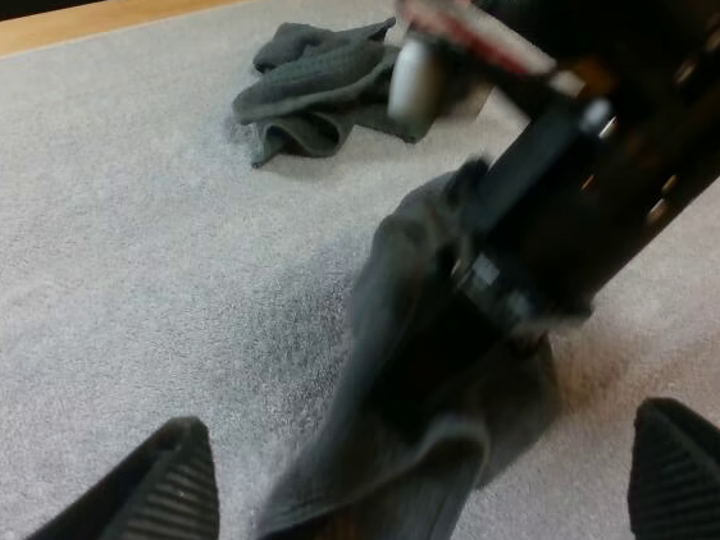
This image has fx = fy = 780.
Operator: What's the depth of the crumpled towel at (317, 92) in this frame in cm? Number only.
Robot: 60.2
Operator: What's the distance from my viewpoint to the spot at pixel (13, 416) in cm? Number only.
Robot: 42.1
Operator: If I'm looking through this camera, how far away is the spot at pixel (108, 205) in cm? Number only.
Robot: 53.6
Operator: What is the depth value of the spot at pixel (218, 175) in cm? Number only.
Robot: 57.3
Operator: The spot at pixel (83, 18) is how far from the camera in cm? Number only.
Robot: 68.2
